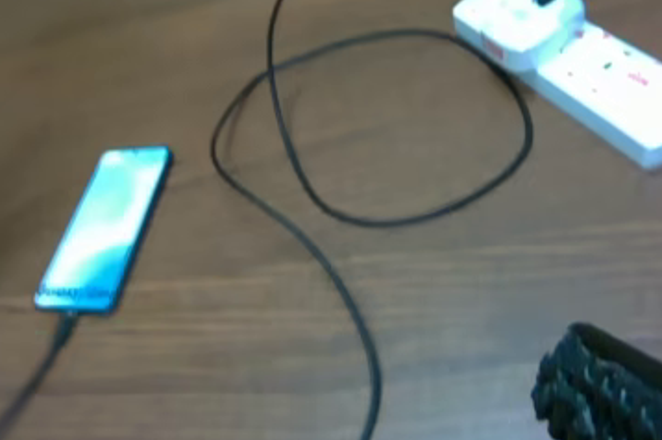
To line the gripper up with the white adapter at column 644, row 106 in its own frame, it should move 24.4 cm right and 7.4 cm down.
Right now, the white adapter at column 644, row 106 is 38.6 cm from the gripper tips.
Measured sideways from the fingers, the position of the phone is 14.3 cm left.
